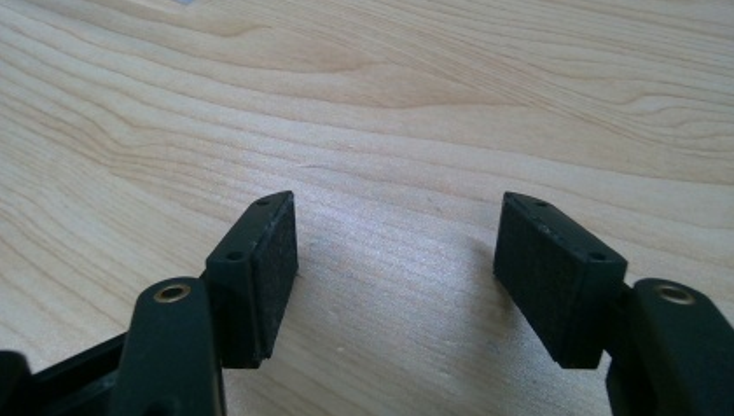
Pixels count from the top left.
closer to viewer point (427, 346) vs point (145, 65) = Point (427, 346)
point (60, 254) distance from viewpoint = 0.109 m
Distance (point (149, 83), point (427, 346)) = 0.135 m
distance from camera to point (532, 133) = 0.130 m
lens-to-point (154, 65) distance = 0.146 m
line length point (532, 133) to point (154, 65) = 0.143 m
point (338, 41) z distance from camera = 0.153 m
